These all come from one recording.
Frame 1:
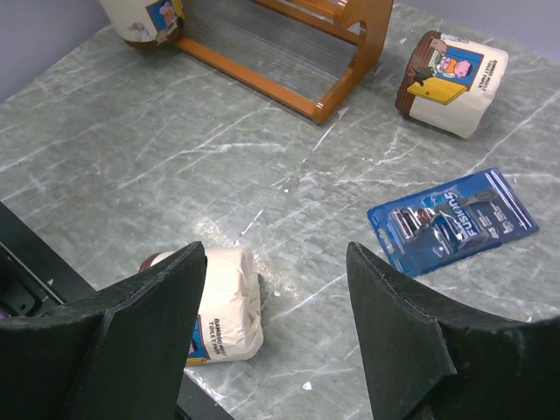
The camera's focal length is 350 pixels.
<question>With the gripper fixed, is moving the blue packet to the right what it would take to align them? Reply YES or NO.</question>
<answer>NO</answer>
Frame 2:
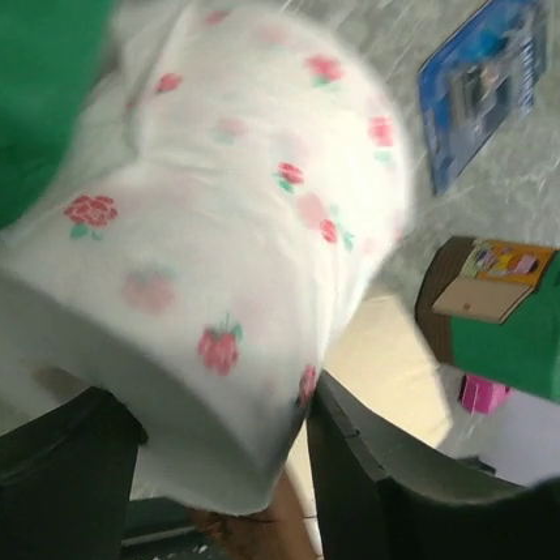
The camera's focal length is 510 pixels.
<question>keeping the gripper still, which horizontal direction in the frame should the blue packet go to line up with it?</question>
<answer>Left</answer>
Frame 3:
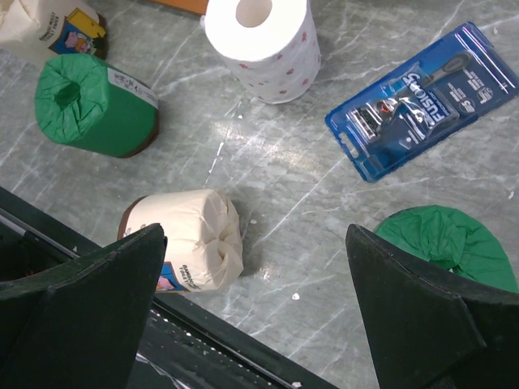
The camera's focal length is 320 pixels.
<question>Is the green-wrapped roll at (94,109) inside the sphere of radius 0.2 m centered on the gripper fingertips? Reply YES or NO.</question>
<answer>NO</answer>
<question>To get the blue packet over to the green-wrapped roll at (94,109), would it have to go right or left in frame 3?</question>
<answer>Left</answer>
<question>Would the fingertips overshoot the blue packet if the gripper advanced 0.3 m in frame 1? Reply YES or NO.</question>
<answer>YES</answer>
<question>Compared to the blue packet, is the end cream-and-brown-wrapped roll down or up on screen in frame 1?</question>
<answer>Up</answer>
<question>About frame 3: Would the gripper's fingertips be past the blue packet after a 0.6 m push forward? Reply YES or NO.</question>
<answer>YES</answer>
